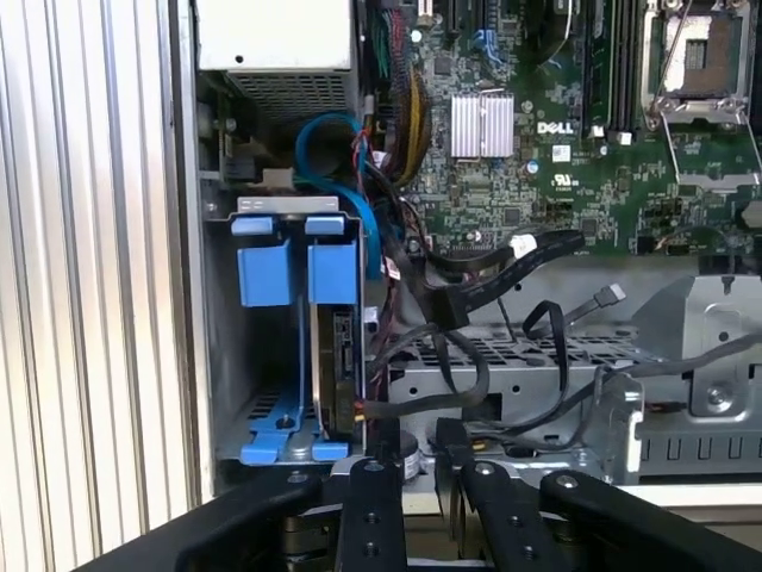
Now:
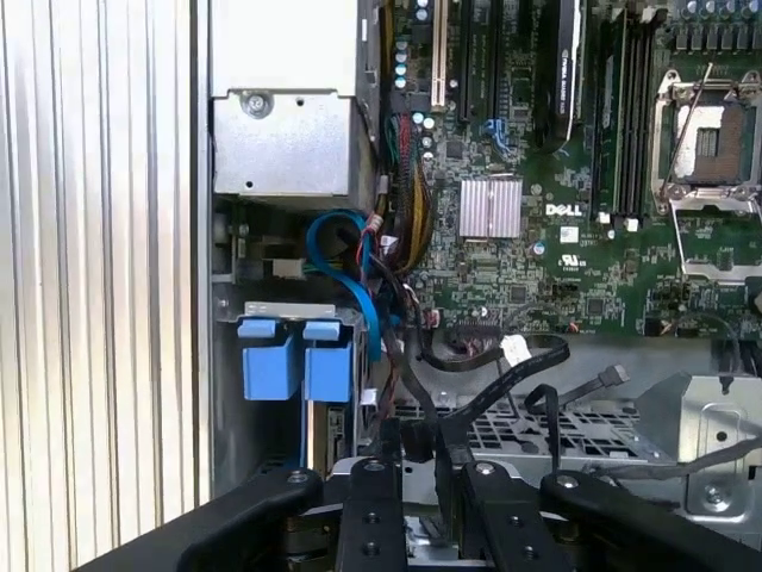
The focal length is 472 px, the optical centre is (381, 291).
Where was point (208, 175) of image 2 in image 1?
[191, 49]
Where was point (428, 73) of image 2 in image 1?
out of view
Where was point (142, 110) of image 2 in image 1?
[97, 29]
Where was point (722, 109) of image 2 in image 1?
[709, 19]
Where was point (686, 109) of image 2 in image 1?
[674, 20]
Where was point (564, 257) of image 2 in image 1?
[557, 177]
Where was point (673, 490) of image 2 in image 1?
[678, 393]
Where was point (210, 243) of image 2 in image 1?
[196, 131]
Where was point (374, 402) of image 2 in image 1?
[375, 319]
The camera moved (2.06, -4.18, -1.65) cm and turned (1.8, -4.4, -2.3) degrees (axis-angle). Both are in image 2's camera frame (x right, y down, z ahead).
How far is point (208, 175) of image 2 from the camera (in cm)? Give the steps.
Match in image 1: (191, 49)
Lens distortion: small
With the camera's turn undone = (191, 49) rotated by (-1.8, 4.4, 2.3) degrees = (244, 67)
Disparity in y = 67 - 175 = -108 px
Pixels from centre = 67 - 291 = -224 px
Depth = (focal length × move down - pixels from centre × move ahead) / disparity = (472 × (-4.18) - (-224) × (-1.65)) / (-108) = (-1972.96 - 369.6) / (-108) = -2342.56 / (-108) = 21.7 cm
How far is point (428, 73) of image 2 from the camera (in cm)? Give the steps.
Match in image 1: out of view, so can't triangulate
Depth ≈ 33.9 cm
